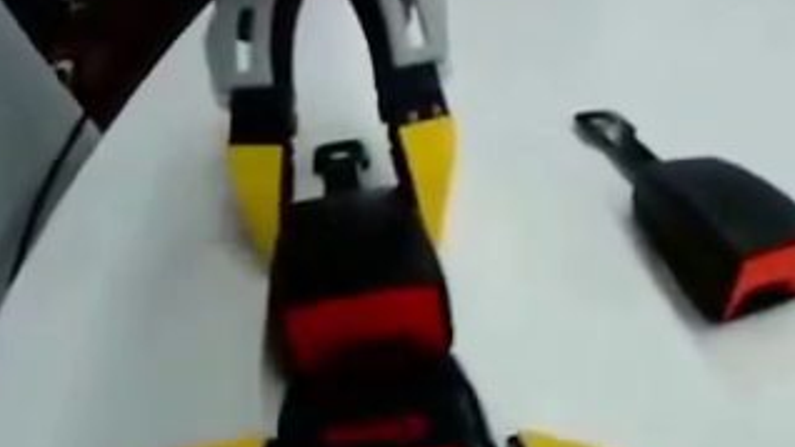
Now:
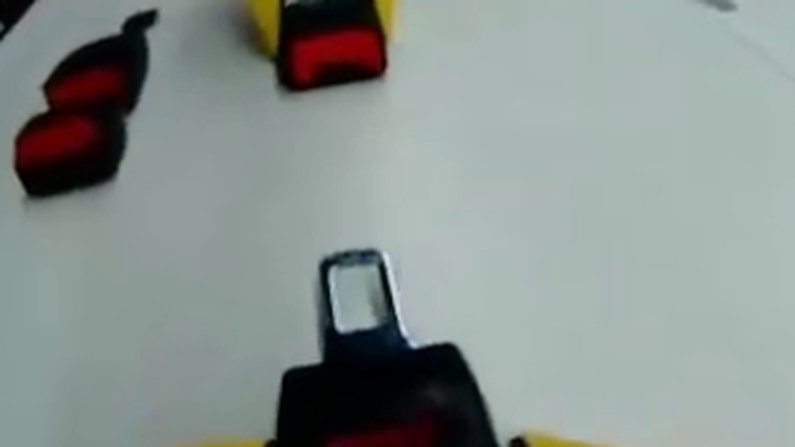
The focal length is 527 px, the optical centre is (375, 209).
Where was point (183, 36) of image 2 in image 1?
hidden
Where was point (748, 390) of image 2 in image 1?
out of view
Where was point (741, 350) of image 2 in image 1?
out of view
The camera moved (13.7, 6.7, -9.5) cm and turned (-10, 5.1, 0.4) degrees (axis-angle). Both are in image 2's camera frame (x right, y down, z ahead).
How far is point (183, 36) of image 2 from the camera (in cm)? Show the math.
Match in image 1: hidden, so can't triangulate
Depth ~ 32.2 cm
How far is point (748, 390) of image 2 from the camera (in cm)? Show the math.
Match in image 1: out of view, so can't triangulate
Depth ~ 12.4 cm
